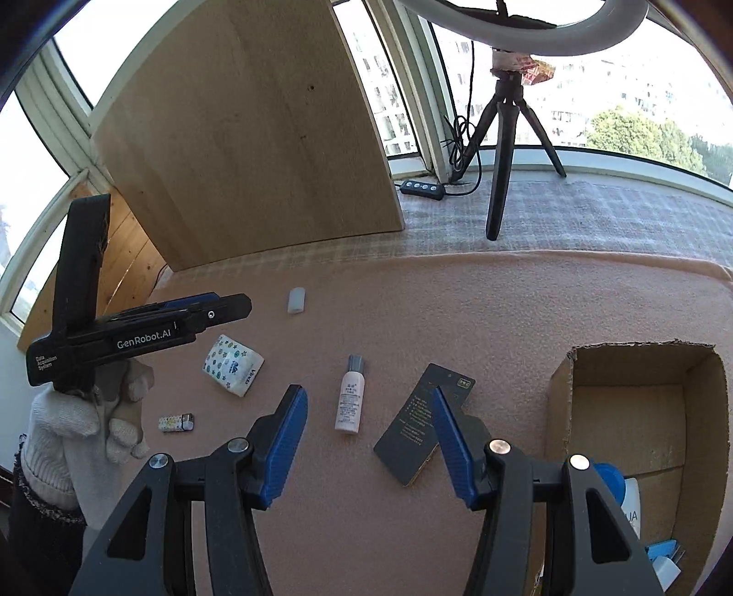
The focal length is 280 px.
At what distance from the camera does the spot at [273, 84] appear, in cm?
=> The depth is 22.4 cm.
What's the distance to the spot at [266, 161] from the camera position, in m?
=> It's 0.307 m away.
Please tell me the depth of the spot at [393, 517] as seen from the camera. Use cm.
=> Estimated at 18.5 cm.
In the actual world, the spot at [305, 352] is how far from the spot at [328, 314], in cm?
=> 5.0 cm
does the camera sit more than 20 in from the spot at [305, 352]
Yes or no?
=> No
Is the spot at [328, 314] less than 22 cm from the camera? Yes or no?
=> No
